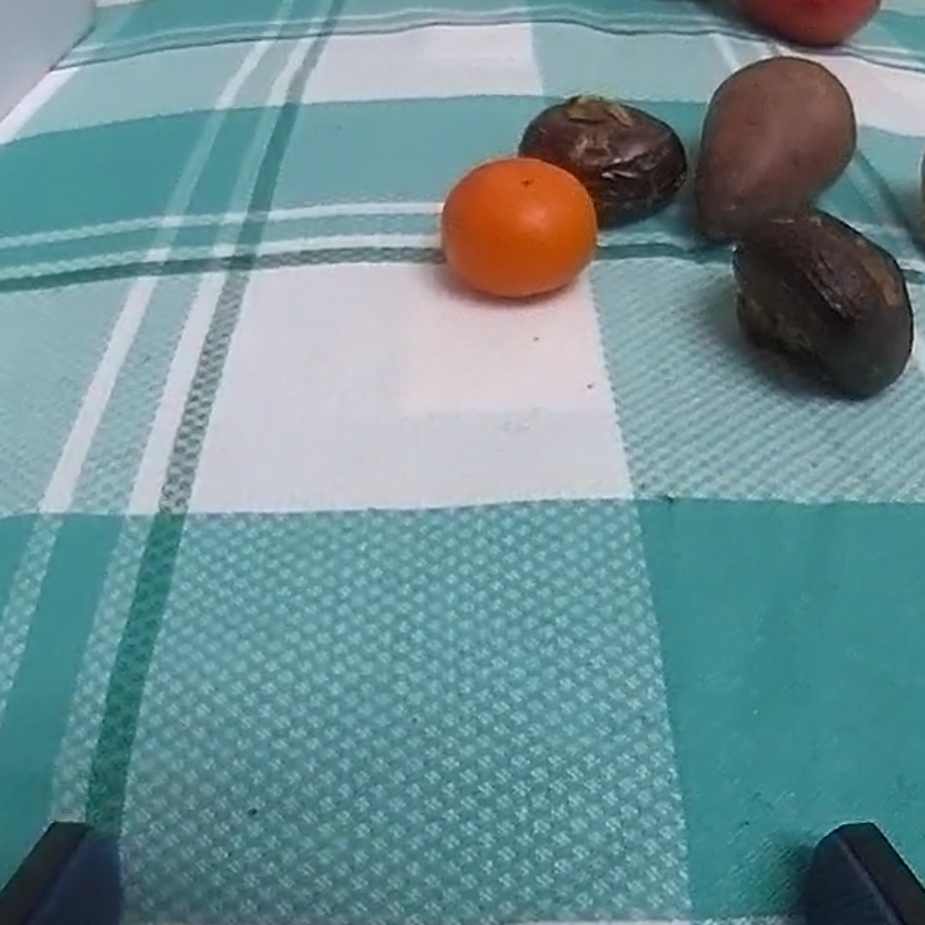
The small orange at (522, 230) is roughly 32 mm across.
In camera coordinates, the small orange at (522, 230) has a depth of 178 mm.
